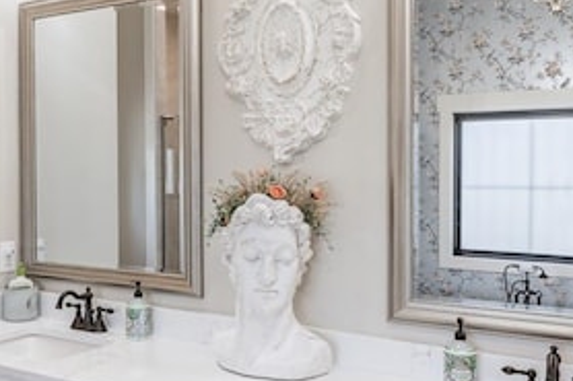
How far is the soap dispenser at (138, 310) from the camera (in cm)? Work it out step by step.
Opposite edges: (138, 281), (138, 339)
Real span: about 19.9 cm
Apparent span = 339 - 281 = 58 px
Focal length: about 650 px
Distance = focal length * real span / apparent span = 650 * 19.9 / 58 = 223.0 cm
